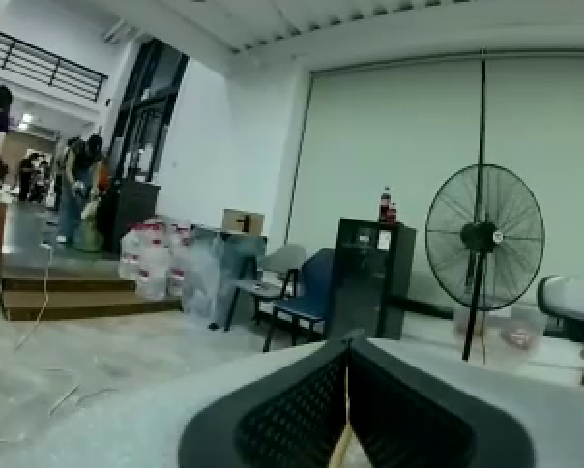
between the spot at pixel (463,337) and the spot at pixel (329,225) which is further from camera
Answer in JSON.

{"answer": "spot at pixel (329,225)"}

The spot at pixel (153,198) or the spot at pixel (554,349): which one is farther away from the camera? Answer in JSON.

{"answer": "spot at pixel (153,198)"}

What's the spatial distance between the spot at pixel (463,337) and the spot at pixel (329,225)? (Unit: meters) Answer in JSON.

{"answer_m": 1.47}

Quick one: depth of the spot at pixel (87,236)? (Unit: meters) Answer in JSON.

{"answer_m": 2.94}

